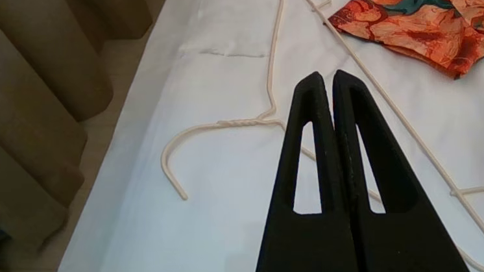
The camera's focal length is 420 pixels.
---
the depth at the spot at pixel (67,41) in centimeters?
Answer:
106.1cm
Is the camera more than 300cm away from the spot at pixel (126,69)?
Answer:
no
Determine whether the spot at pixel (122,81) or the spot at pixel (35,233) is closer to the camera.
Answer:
the spot at pixel (35,233)
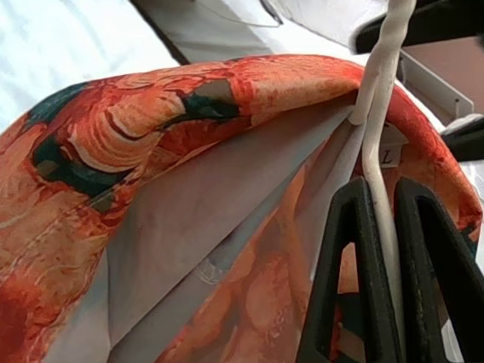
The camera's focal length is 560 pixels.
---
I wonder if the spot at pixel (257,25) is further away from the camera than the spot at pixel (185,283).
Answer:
yes
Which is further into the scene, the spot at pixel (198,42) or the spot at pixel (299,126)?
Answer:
the spot at pixel (198,42)
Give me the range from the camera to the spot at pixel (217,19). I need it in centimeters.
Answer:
169.8cm
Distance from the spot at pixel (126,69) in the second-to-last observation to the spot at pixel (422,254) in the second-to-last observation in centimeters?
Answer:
138.5cm
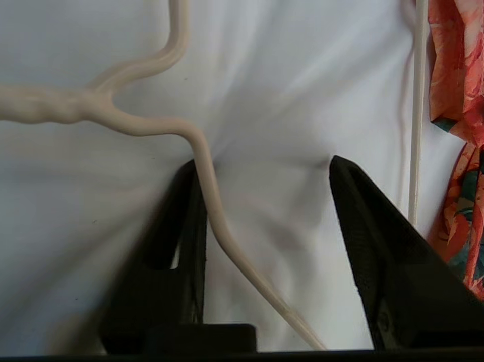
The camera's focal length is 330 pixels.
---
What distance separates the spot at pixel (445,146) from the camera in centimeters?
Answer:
17.4cm
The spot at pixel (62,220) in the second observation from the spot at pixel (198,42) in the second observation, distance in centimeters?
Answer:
167.1cm
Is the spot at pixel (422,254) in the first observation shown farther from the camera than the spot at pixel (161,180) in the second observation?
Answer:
no
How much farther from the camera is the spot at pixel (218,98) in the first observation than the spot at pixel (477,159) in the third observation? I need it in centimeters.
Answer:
23.3cm
